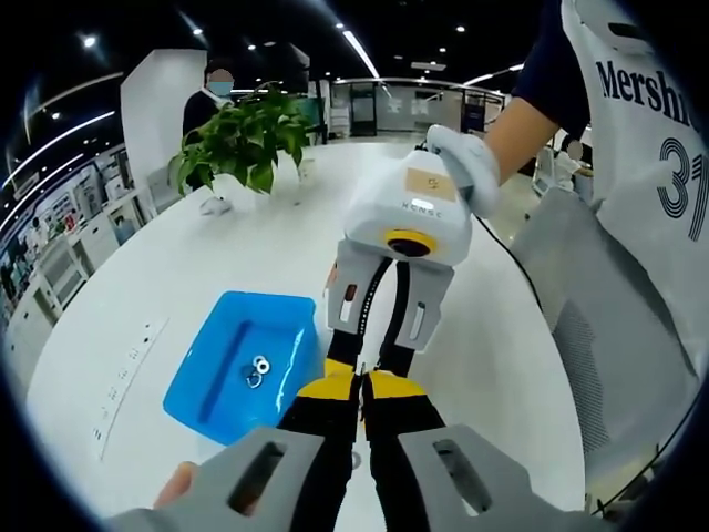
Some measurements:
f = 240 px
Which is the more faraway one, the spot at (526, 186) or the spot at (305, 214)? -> the spot at (526, 186)
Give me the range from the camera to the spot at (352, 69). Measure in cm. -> 443.0 cm
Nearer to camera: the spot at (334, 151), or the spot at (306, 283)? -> the spot at (306, 283)
